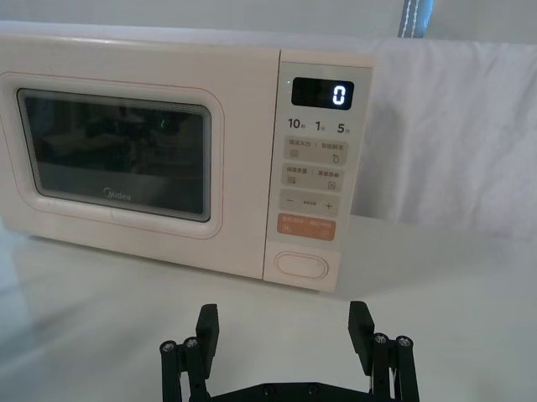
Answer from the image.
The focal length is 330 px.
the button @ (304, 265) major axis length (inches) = 2
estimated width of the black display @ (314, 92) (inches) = 1
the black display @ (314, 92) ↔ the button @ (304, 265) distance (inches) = 7
